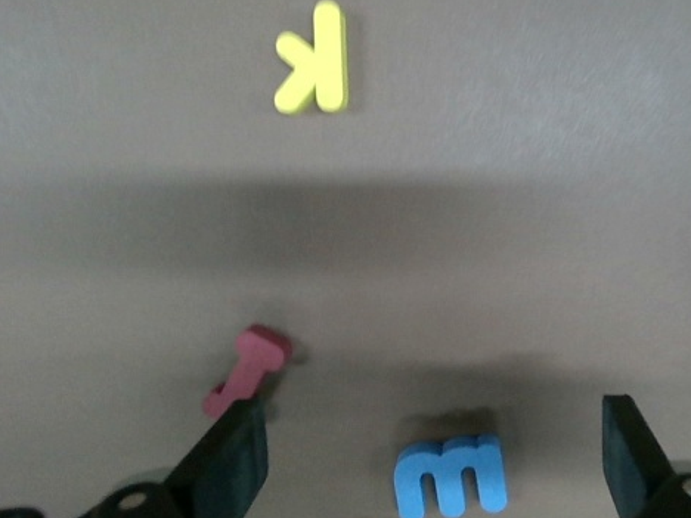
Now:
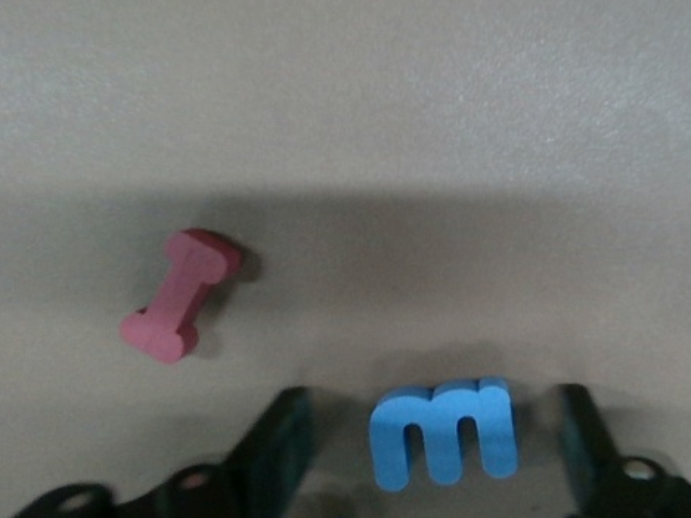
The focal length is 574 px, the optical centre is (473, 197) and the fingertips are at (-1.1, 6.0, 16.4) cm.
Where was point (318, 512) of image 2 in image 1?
out of view
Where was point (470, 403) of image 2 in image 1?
[471, 456]
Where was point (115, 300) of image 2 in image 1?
[197, 381]
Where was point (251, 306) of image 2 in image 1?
[302, 382]
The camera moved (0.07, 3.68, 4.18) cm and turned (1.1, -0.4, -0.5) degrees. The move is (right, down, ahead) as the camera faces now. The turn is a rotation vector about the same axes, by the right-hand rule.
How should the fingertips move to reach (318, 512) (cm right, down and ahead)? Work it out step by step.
In image 1: out of view, so can't triangulate
Estimated depth ≈ 14.9 cm
Right of the camera = (x - centre x) × depth / focal length = (318 - 473) × 14.9 / 574 = -4.0 cm
Down from the camera = (y - centre y) × depth / focal length = (512 - 197) × 14.9 / 574 = 8.2 cm
From the fingertips = (right, down, depth) - fingertips = (-4.0, 8.2, 14.9) - (-1.1, 6.0, 16.4) = (-2.9, 2.2, -1.5) cm
Would closing now pinch that exact spot? no
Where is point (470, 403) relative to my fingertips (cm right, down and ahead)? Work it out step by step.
In image 1: (471, 456)
Lens distortion: small
With the camera's turn undone = (471, 456) rotated by (-1.1, 0.4, 0.5) degrees = (473, 469)
Disparity in y = 469 - 403 = 66 px
Pixels from centre = 469 - 197 = 272 px
Depth = (focal length × move down - pixels from centre × move ahead) / disparity = (574 × 3.68 - 272 × 4.18) / 66 = (2112.32 - 1136.96) / 66 = 975.36 / 66 = 14.8 cm
Right of the camera = (x - centre x) × depth / focal length = (470 - 473) × 14.8 / 574 = -0.1 cm
Down from the camera = (y - centre y) × depth / focal length = (403 - 197) × 14.8 / 574 = 5.3 cm
From the fingertips = (right, down, depth) - fingertips = (-0.1, 5.3, 14.8) - (-1.1, 6.0, 16.4) = (1.0, -0.7, -1.6) cm
Would closing now pinch that exact spot? yes
